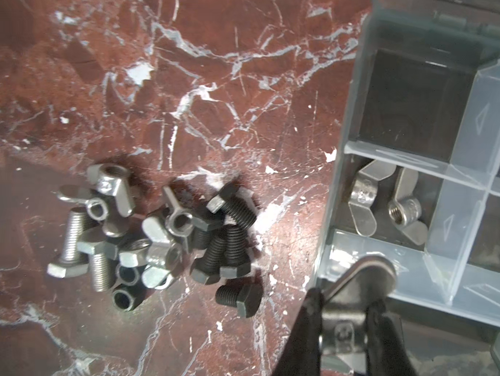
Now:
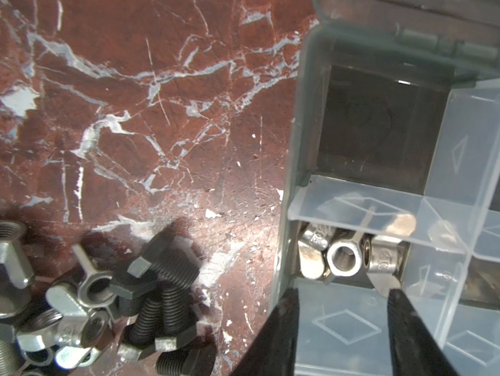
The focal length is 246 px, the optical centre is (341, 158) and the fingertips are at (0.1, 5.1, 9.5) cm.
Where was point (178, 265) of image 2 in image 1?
[242, 209]
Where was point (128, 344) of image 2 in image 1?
[199, 270]
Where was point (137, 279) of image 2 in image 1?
[212, 214]
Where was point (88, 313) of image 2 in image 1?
[170, 242]
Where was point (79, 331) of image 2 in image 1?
[164, 255]
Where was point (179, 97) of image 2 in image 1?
[254, 73]
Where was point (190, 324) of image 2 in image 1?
[247, 260]
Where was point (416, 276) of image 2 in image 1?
[441, 227]
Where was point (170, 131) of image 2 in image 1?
[245, 100]
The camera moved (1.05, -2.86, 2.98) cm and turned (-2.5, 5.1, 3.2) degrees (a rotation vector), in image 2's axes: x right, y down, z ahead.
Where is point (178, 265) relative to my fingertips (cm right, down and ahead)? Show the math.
Same point in image 1: (242, 209)
Lens distortion: small
Without the rotation = (242, 209) rotated by (2.5, -5.1, -3.2) degrees = (219, 206)
Shift in y = 206 − 265 = -59 px
Pixels from centre = 206 − 158 = 48 px
Depth = (focal length × move down − pixels from centre × move ahead) ÷ shift = (246 × (-2.86) − 48 × 2.98) ÷ (-59) = (-703.56 − 143.04) ÷ (-59) = -846.6 ÷ (-59) = 14.3 cm
Right of the camera ≈ -9.4 cm
Down from the camera ≈ 5.8 cm
Offset = (right, down, depth) − fingertips = (-9.4, 5.8, 14.3) − (0.1, 5.1, 9.5) = (-9.5, 0.7, 4.8) cm
Would closing now pinch that exact spot? no
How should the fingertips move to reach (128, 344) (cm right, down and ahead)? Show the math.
Same point in image 1: (199, 270)
Lens distortion: small
Without the rotation = (199, 270) rotated by (2.5, -5.1, -3.2) degrees = (178, 272)
Shift in y = 272 − 344 = -72 px
Pixels from centre = 272 − 158 = 114 px
Depth = (focal length × move down − pixels from centre × move ahead) ÷ shift = (246 × (-2.86) − 114 × 2.98) ÷ (-72) = (-703.56 − 339.72) ÷ (-72) = -1043.28 ÷ (-72) = 14.5 cm
Right of the camera ≈ -12.6 cm
Down from the camera ≈ 10.3 cm
Offset = (right, down, depth) − fingertips = (-12.6, 10.3, 14.5) − (0.1, 5.1, 9.5) = (-12.7, 5.2, 5.0) cm
Would closing now pinch that exact spot? no
